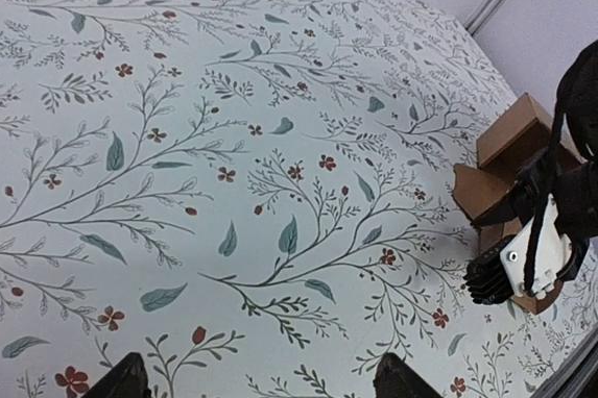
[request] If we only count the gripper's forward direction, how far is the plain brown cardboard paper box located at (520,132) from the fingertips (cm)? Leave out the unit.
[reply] 27.1
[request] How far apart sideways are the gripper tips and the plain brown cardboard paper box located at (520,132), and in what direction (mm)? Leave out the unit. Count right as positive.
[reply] 298
